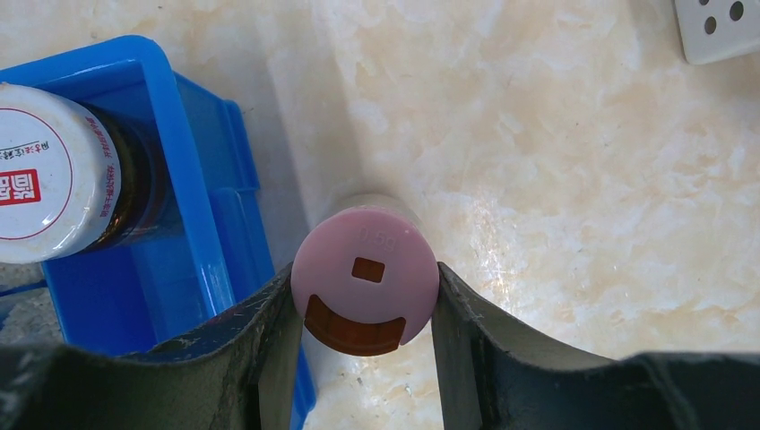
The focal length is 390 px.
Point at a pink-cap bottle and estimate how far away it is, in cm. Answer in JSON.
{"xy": [366, 278], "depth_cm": 11.8}
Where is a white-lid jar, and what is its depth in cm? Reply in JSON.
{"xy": [45, 175], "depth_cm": 12.9}
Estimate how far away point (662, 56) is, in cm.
21.6
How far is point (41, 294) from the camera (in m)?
0.204
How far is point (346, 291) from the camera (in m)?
0.119
